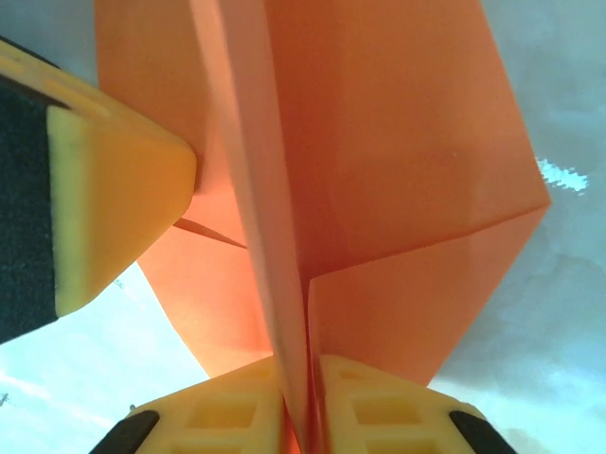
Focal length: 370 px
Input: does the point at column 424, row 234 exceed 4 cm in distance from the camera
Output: Yep
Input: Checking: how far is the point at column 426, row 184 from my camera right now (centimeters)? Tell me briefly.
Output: The range from the camera to the point at column 426, row 184 is 7.9 cm.
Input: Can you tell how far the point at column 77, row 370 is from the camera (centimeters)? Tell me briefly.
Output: The point at column 77, row 370 is at a depth of 12.5 cm.
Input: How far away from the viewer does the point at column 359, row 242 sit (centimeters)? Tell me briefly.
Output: The point at column 359, row 242 is at a depth of 8.6 cm.
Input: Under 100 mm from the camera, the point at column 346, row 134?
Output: Yep
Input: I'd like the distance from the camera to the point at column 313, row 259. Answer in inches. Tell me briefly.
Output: The distance from the camera to the point at column 313, row 259 is 3.5 in.
